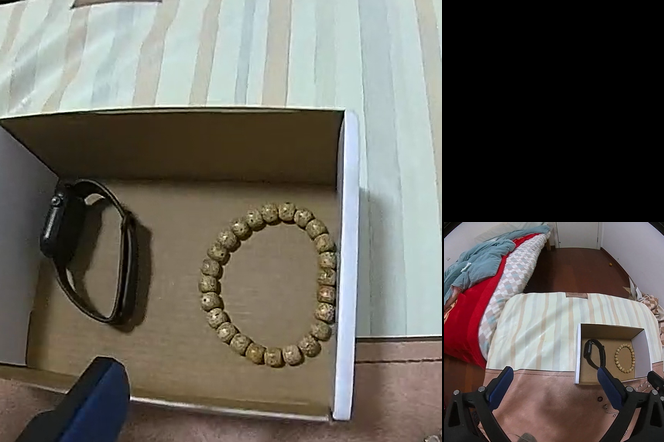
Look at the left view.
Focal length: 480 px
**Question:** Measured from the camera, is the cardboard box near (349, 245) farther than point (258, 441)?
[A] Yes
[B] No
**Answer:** B

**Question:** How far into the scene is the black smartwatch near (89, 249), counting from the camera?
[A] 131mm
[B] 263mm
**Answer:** B

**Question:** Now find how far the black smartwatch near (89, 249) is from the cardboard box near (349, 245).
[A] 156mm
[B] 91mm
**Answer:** A

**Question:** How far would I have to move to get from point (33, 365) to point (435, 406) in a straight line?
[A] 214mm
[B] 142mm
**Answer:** A

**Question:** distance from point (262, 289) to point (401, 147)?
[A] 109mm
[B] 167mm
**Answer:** A

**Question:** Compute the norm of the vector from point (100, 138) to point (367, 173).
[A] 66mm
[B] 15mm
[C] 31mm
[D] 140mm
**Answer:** D

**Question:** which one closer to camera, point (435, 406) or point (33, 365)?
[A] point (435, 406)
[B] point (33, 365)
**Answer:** A

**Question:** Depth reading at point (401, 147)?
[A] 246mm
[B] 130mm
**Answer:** A

